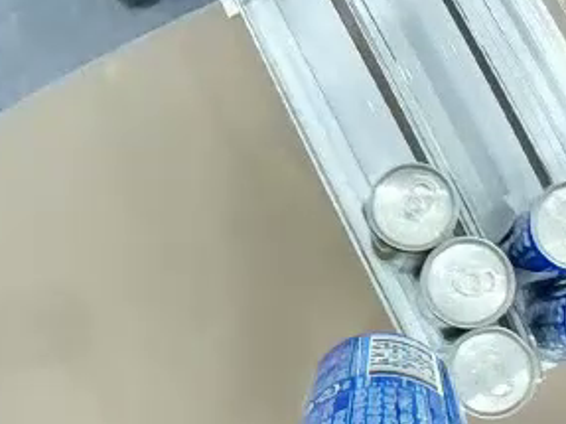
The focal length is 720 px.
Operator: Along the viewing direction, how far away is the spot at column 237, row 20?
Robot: Approximately 0.57 meters
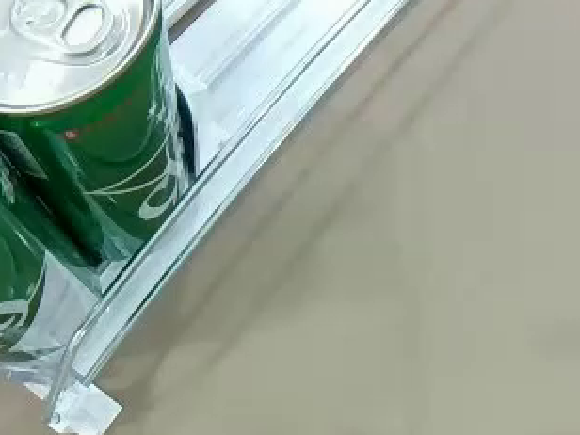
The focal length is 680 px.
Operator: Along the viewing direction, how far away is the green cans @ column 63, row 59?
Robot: Approximately 0.14 meters
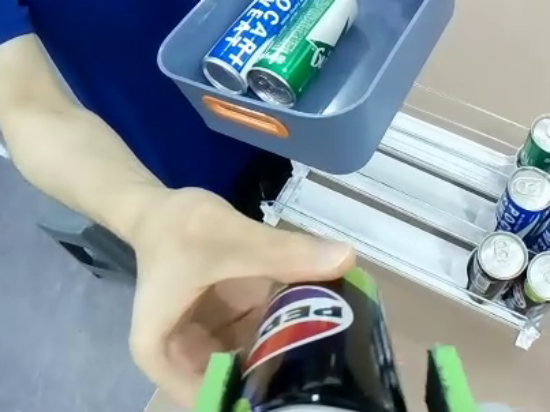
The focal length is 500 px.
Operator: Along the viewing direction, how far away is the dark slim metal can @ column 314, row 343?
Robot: Approximately 0.14 meters
